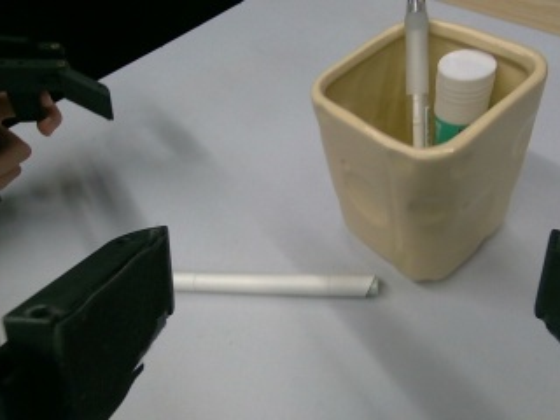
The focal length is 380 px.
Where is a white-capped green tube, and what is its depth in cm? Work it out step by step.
Position in the image: (459, 91)
Edge pixels: (436, 95), (489, 99)
Size in the image = sqrt((489 - 436)**2 + (99 - 95)**2) = 53 px
Actual size ~ 2.3 cm
Distance from the camera = focal length * actual size / size in the image = 380 * 2.3 / 53 = 16.5 cm
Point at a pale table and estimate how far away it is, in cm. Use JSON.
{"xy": [233, 132], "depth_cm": 35.4}
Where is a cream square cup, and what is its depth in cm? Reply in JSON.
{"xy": [434, 167], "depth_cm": 13.9}
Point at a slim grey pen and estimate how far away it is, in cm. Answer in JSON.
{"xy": [417, 72], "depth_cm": 18.9}
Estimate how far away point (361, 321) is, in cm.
21.7
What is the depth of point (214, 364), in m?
0.221
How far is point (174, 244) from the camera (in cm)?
28.6
